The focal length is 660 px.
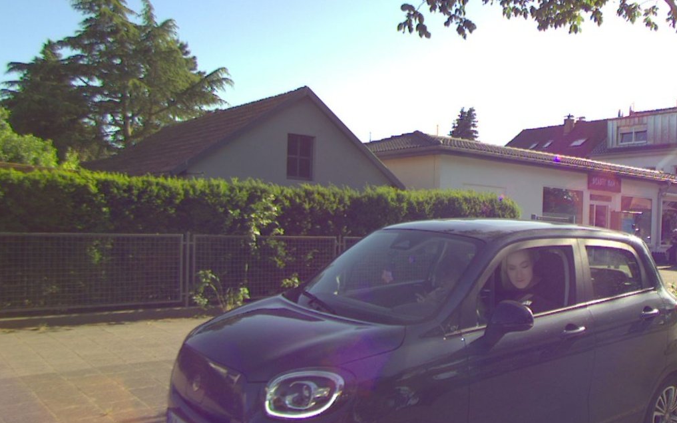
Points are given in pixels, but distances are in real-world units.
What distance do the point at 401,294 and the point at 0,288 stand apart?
19.5 feet

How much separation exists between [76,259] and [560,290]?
689 cm

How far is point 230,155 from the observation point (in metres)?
15.2

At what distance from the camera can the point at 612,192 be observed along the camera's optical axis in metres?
23.7

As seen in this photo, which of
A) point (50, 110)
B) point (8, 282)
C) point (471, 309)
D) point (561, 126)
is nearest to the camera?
point (471, 309)

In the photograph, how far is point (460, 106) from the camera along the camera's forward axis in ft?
245

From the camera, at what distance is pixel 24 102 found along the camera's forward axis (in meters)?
39.8

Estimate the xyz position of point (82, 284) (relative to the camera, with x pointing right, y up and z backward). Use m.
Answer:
(-3.21, -0.91, -8.98)

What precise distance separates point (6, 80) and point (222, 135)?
3348 centimetres

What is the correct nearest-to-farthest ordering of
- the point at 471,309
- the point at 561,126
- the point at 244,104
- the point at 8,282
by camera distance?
the point at 471,309 < the point at 8,282 < the point at 244,104 < the point at 561,126

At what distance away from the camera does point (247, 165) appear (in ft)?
50.7

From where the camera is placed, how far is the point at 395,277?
468 centimetres

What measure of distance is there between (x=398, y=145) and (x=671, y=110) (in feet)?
90.2

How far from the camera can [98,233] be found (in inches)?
354

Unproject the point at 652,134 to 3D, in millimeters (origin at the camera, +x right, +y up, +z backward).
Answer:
(20108, 4778, -40079)

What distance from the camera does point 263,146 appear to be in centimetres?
1568

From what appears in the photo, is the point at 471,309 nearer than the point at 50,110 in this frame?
Yes

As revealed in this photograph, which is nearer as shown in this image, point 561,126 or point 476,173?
point 476,173

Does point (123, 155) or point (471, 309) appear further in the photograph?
point (123, 155)

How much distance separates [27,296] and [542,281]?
23.0 ft

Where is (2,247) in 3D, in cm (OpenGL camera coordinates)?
(-393, -42, -851)

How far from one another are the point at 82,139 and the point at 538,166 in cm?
3079

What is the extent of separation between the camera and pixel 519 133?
54.5 metres
